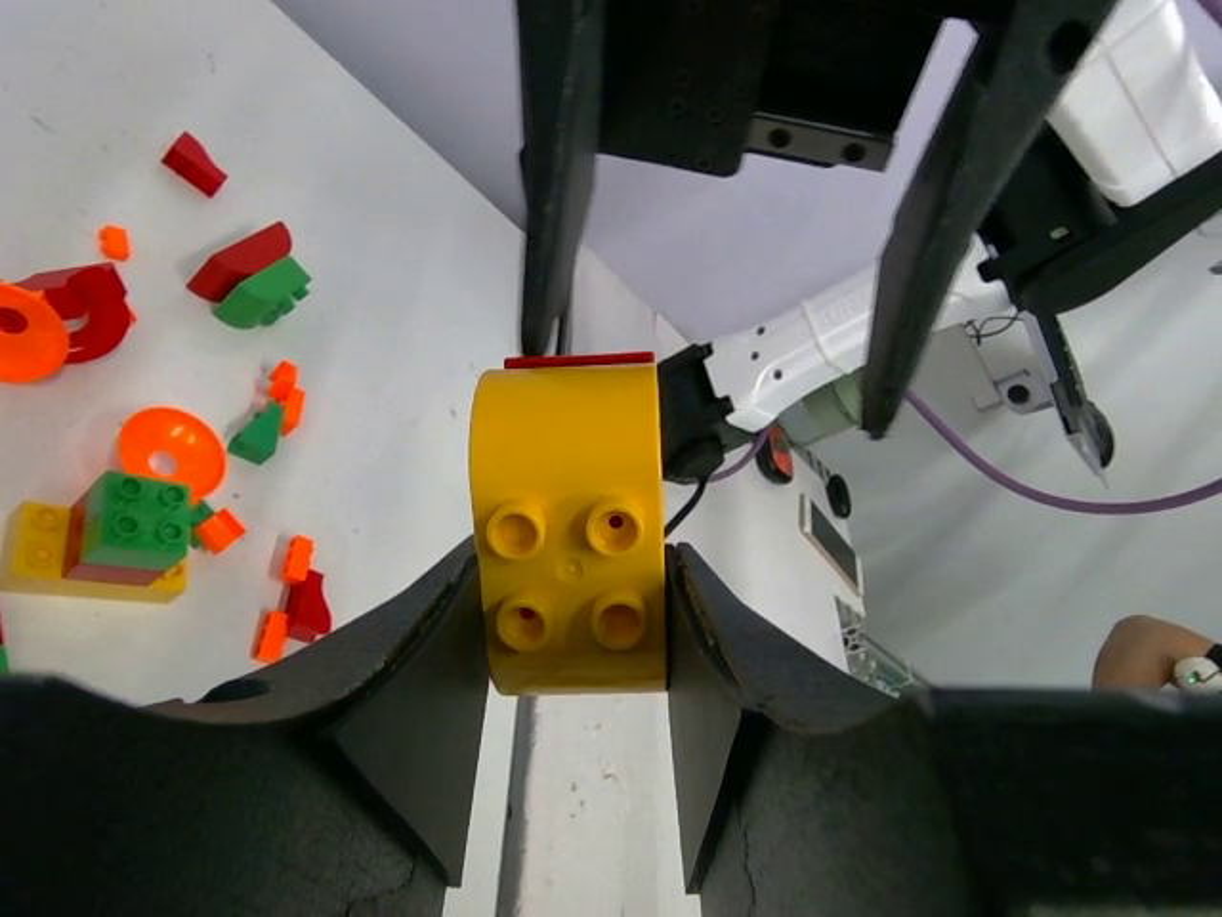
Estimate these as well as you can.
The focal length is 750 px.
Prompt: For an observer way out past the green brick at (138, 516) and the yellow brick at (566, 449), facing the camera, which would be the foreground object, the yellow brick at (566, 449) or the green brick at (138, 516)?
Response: the green brick

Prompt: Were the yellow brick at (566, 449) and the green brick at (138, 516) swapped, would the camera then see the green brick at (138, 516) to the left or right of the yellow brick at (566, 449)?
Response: right

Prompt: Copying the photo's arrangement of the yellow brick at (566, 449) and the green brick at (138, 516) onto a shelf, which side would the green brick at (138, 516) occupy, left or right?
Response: left

